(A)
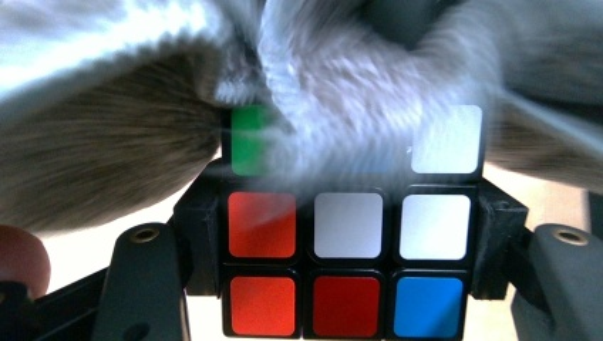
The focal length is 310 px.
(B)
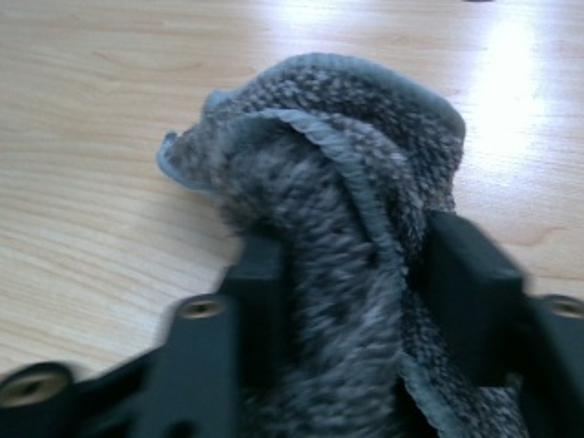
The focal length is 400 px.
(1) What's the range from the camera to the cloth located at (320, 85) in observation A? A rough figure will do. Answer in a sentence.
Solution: I'd say 7 cm.
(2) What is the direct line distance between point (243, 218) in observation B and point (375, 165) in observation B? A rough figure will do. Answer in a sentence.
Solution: That's roughly 4 cm.
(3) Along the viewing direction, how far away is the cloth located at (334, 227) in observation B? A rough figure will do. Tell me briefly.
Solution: Roughly 9 cm from the viewpoint.
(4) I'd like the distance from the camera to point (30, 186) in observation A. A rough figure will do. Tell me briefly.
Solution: Approximately 8 cm.
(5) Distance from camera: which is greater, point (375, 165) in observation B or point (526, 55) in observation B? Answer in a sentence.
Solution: Point (526, 55) in observation B, it's more distant.
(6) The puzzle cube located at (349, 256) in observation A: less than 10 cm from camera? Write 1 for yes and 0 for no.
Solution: 1
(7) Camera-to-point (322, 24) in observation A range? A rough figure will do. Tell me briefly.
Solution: 7 cm.
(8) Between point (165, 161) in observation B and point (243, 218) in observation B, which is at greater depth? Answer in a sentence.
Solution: I'd go with point (165, 161) in observation B.
